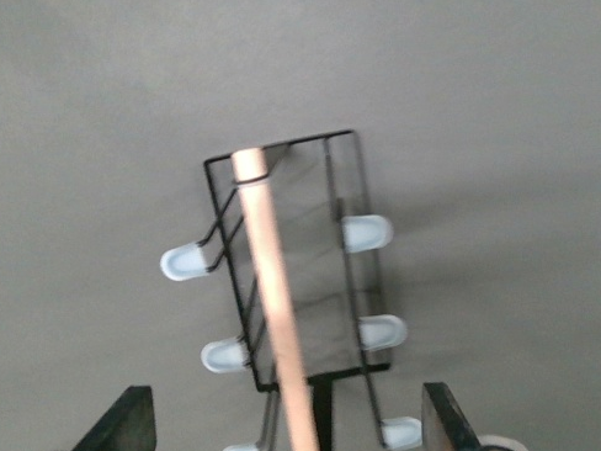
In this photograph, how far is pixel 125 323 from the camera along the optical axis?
0.45 metres

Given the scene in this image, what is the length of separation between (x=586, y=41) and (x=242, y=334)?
1.268 feet

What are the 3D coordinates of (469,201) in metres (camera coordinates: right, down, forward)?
(0.149, -0.021, 0.414)

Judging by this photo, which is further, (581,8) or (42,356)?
(42,356)

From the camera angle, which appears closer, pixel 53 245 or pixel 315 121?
pixel 315 121

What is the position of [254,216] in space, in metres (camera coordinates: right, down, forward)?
(-0.023, -0.005, 0.246)

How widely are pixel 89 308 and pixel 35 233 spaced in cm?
8.3

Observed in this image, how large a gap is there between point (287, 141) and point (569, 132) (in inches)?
9.46

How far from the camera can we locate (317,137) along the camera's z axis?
40.7cm

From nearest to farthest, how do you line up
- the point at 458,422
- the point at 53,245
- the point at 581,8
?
the point at 458,422 → the point at 581,8 → the point at 53,245

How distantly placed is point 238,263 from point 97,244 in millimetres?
127

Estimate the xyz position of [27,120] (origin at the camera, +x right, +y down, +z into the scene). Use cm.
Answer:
(-23.1, -8.9, 41.3)

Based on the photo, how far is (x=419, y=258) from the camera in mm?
428

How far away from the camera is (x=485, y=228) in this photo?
1.375 feet

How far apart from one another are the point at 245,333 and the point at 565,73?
0.35 m

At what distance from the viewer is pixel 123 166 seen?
41.9 centimetres

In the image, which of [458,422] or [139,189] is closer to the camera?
[458,422]

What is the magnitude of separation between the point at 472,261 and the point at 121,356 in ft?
1.12

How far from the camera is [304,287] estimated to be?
1.440 feet

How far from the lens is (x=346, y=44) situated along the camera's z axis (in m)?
0.39

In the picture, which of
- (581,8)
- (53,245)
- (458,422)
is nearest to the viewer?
(458,422)

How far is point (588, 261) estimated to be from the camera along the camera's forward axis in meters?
0.42

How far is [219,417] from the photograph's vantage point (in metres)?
0.47
